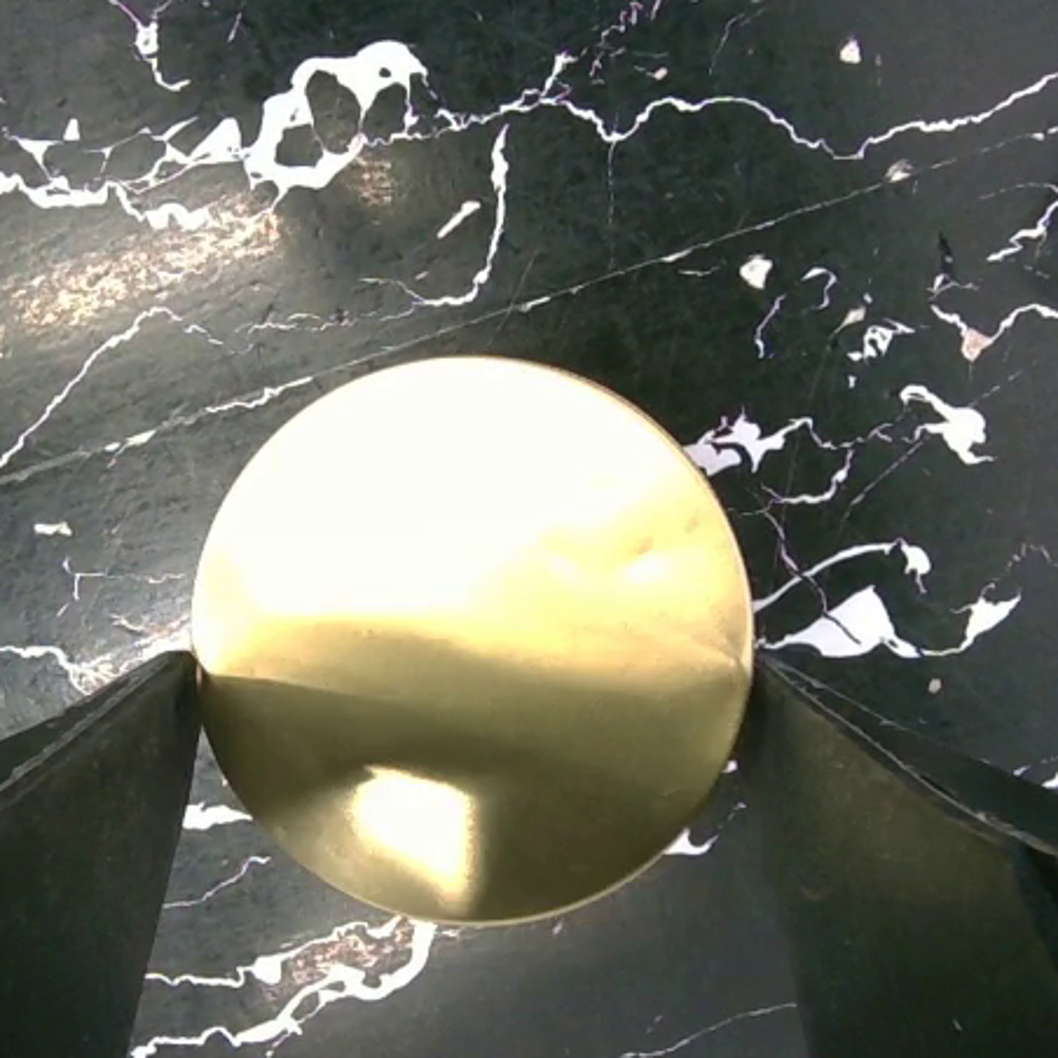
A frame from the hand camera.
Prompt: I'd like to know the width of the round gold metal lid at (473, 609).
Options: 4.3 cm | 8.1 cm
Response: 8.1 cm

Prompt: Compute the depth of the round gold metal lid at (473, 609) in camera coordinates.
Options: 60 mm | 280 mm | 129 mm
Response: 129 mm

